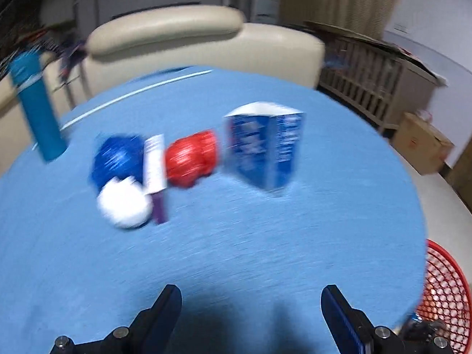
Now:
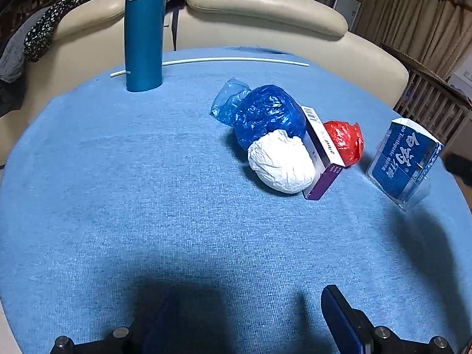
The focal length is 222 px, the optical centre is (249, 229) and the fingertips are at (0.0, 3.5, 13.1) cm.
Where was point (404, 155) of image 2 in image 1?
[252, 143]
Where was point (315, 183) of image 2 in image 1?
[152, 211]
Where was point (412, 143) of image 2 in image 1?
[257, 127]
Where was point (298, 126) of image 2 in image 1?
[127, 167]
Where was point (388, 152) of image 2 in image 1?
[232, 147]
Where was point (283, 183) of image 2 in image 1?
[124, 221]
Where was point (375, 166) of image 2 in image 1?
[229, 164]
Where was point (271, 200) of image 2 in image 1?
[126, 235]
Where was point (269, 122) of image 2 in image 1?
[107, 173]
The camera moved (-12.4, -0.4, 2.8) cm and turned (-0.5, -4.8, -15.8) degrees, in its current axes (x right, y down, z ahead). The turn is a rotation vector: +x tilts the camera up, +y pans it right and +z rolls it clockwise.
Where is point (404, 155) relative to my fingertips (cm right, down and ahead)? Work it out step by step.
In image 1: (252, 143)
Lens distortion: too large to triangulate
Depth ≈ 18.7 cm
Right of the camera ≈ 16.7 cm
Down from the camera ≈ -8.0 cm
Offset = (right, down, depth) - fingertips = (16.7, -8.0, 18.7) - (0.0, 3.5, 13.1) = (16.7, -11.5, 5.6) cm
Between the fingers? no
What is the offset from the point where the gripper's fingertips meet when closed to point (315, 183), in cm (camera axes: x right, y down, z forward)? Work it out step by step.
In image 1: (152, 211)
Lens distortion: too large to triangulate
Depth ≈ 17.7 cm
Right of the camera ≈ 5.5 cm
Down from the camera ≈ -3.8 cm
Offset = (right, down, depth) - fingertips = (5.5, -3.8, 17.7) - (0.0, 3.5, 13.1) = (5.5, -7.3, 4.6) cm
Between the fingers? no
